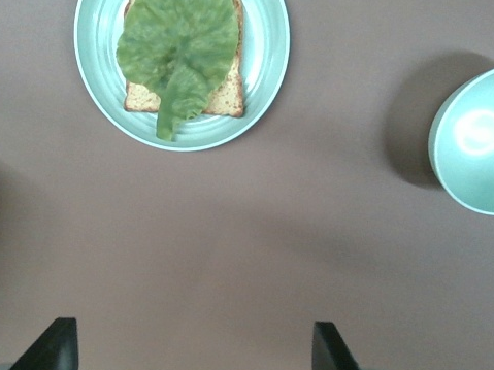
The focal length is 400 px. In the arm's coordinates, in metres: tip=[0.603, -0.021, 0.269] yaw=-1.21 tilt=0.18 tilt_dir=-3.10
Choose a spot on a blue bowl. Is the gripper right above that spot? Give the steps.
Blue bowl: at (489, 130)
Spot straight below the gripper: (225, 184)
Gap right in the image ≈ 0.256 m
Gap up in the image ≈ 0.056 m
Image right, in the arm's axes = (cos(yaw), sin(yaw)) = (cos(-1.21), sin(-1.21)) = (0.353, -0.936)
Image up, in the arm's axes = (-sin(yaw), cos(yaw)) = (0.936, 0.353)
Move = gap right * image right + gap up * image up = 0.256 * (0.353, -0.936) + 0.056 * (0.936, 0.353) = (0.143, -0.220) m
Target = tip + move = (0.603, -0.021) + (0.143, -0.220) = (0.746, -0.241) m
Length of the move = sqrt(0.143^2 + (-0.220)^2) = 0.262 m
Lined up (within 0.02 m)? 0.262 >= 0.02, so no
